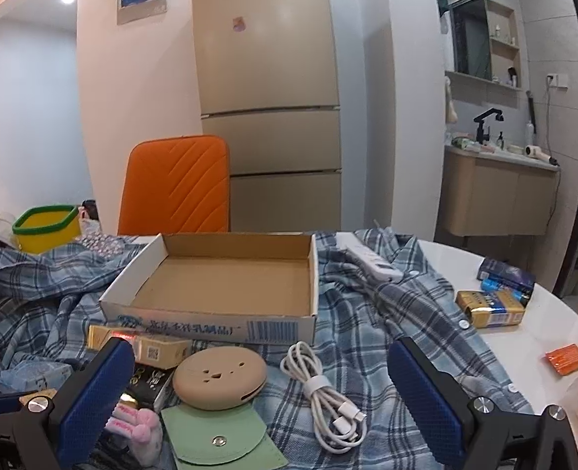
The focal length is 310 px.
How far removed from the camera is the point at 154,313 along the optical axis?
0.285m

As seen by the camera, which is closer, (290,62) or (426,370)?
(426,370)

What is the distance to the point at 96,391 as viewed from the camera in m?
0.069

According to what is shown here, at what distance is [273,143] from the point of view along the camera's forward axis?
1102 millimetres

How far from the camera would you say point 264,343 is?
0.295m

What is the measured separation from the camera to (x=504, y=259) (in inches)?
72.84

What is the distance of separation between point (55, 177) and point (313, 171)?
294.7cm

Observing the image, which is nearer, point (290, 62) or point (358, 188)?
point (290, 62)

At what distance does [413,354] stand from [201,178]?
0.690m

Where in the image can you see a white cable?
(326, 392)

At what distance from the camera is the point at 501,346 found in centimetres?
26.3

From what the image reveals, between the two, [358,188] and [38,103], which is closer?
[358,188]

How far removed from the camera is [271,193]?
1176 mm

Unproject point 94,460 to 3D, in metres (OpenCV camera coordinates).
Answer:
(-0.128, 0.152, 0.130)

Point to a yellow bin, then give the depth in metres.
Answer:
[47, 227], 0.410 metres

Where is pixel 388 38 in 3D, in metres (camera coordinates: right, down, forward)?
(0.438, -0.830, 1.042)

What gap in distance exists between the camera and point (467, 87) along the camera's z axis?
143.4 centimetres

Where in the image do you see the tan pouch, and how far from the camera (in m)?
[220, 375], 0.228 m

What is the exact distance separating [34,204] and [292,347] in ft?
10.684

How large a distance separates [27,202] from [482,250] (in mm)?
3936
